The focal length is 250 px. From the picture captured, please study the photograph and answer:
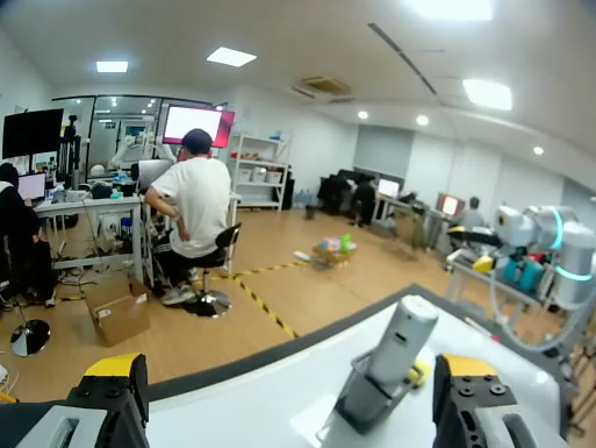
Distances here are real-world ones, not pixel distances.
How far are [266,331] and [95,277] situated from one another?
1580 millimetres

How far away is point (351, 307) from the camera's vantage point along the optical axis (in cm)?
198.9

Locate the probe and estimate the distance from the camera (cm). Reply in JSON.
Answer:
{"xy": [402, 336], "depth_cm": 21.4}

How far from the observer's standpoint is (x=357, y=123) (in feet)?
18.979

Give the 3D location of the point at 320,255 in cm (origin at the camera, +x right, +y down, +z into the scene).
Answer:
(25.1, 35.5, 277.3)

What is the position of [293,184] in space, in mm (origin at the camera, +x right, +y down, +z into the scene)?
(-100, -872, 5378)

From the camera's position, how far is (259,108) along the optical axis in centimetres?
457.9

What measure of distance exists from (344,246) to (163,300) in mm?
1985

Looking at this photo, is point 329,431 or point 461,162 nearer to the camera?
point 329,431

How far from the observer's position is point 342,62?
277.9 cm

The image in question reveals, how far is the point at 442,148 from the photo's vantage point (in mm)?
4247

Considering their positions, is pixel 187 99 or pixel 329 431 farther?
pixel 187 99

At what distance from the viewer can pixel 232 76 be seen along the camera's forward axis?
12.728 feet

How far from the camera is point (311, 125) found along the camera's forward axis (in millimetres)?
5298

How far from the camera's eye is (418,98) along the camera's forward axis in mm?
3241

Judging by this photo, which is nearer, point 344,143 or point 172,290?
point 172,290

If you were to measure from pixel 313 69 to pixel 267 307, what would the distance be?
335.3 centimetres

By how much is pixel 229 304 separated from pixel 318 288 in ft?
2.908
